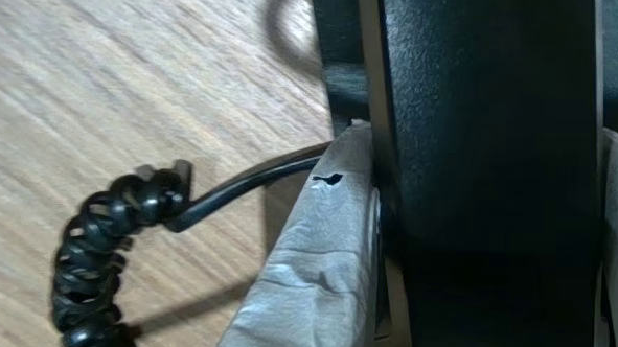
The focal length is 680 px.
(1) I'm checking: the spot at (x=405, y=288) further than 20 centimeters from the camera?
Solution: No
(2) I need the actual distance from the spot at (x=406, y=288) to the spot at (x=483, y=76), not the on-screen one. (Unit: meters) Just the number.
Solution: 0.041
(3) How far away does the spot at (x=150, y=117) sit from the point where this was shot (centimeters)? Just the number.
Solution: 20.6
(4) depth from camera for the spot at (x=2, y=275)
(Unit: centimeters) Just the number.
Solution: 22.1
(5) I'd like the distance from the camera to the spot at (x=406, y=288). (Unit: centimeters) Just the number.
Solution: 12.5
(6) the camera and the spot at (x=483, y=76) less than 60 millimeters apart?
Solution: No
